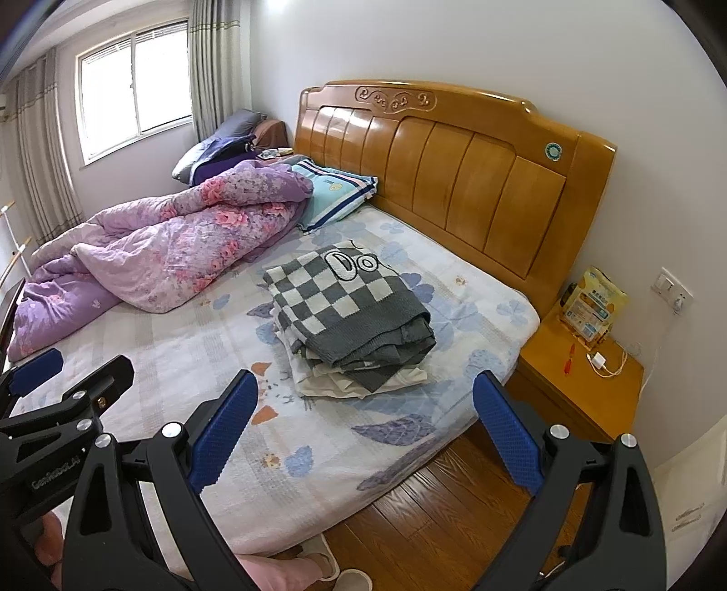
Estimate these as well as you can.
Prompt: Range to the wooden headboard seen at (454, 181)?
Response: About 84.9cm.

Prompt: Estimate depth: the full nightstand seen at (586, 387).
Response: 57.5cm.

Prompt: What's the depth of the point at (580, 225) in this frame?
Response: Looks like 57.1cm.

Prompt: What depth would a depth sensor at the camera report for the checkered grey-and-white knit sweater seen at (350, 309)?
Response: Roughly 58.0cm.

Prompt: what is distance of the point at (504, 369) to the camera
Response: The point at (504, 369) sits about 63.9cm away.

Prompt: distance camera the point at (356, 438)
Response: 51.1cm or so.

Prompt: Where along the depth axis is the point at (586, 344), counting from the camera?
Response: Estimated at 67.8cm.

